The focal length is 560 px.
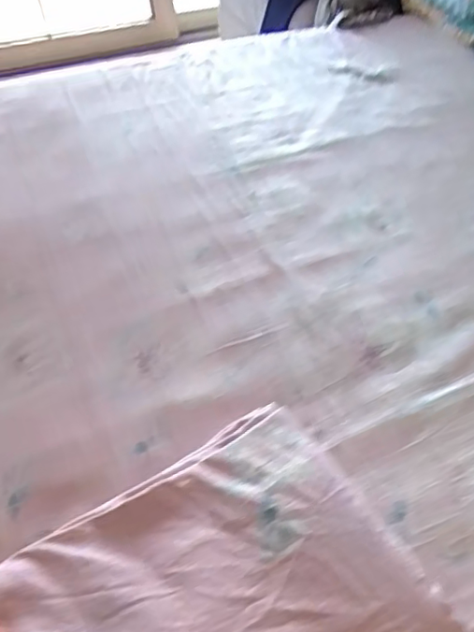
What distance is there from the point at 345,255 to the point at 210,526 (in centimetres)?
46.4

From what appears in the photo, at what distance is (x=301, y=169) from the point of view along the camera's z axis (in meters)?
1.017

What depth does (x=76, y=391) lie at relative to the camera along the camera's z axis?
72.7cm

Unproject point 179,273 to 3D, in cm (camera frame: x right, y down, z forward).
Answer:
(-8.5, -6.5, 86.1)

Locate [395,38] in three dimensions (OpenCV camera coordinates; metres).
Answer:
(0.384, -0.673, 1.318)

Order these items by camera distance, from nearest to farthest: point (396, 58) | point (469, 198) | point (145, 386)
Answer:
point (145, 386)
point (469, 198)
point (396, 58)

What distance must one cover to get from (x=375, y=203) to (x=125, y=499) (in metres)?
0.629

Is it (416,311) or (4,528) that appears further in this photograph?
(416,311)

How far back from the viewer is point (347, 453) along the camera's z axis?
2.173 feet

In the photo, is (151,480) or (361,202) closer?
(151,480)

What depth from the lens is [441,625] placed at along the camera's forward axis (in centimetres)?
49.6

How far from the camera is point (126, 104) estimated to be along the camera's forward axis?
1172 millimetres

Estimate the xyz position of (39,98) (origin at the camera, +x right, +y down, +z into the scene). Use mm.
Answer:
(-387, -433, 1162)

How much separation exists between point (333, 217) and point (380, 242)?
95 mm

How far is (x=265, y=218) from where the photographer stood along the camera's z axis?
3.046ft

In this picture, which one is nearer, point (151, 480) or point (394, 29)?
point (151, 480)

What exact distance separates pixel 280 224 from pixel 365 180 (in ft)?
0.633

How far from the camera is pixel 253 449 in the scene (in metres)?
0.627

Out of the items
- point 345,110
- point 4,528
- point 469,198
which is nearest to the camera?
point 4,528

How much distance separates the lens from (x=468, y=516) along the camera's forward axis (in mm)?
600

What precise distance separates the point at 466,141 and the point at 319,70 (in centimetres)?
39.4

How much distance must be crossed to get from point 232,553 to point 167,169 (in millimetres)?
715

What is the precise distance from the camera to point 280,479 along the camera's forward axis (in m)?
0.596
